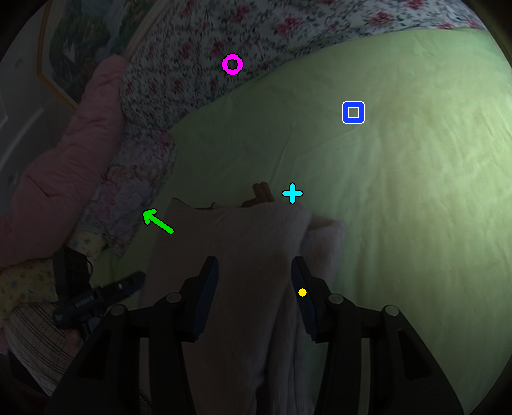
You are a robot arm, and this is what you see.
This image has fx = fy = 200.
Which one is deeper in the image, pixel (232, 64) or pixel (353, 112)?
pixel (232, 64)
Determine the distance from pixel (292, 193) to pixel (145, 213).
52.5 cm
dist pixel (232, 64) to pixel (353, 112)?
29.5 cm
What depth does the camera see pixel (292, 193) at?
24.2 cm
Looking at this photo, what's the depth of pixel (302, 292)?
9.2 cm
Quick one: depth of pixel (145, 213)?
57.7 cm
